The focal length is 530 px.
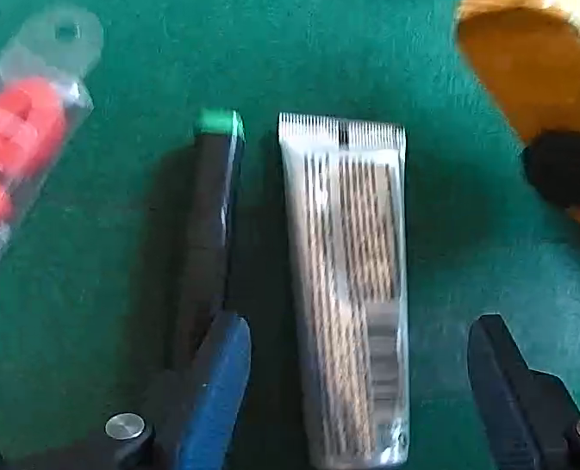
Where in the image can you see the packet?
(562, 96)

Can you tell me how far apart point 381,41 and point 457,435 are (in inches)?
4.78

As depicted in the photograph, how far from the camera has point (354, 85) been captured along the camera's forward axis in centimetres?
15.5

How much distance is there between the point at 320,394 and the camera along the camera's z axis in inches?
4.72

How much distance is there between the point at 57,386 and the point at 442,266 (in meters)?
0.112

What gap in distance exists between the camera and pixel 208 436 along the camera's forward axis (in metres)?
0.088

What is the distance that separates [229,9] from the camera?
0.159m

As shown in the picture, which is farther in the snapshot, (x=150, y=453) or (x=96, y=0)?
(x=96, y=0)

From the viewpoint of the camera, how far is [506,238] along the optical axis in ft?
0.478

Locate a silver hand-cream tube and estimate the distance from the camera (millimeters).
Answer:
[351, 281], 124 millimeters

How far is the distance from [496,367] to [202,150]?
88mm

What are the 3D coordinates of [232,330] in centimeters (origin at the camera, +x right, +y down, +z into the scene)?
(-1.2, 2.0, 10.9)

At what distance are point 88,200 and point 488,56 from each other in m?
0.114

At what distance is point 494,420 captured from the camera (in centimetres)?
9.1

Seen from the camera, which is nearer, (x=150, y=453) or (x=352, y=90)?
(x=150, y=453)

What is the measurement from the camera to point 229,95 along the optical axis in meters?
0.152

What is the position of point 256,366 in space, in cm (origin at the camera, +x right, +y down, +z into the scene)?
(-0.9, 3.4, 13.4)

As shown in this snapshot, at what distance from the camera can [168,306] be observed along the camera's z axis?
5.39 inches
